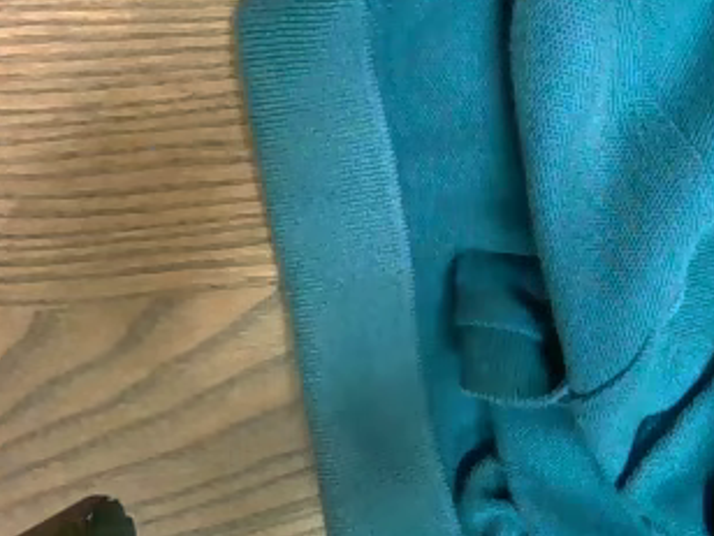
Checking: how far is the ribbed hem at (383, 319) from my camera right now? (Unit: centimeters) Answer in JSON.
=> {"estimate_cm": 20.4}
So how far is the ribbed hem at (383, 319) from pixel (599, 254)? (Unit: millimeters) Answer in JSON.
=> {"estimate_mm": 62}
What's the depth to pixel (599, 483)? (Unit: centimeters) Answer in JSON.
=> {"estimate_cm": 20.5}
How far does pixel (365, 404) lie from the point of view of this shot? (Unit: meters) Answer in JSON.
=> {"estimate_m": 0.211}
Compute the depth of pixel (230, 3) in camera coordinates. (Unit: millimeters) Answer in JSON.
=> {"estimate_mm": 202}
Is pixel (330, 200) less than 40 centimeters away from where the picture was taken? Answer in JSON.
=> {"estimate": true}
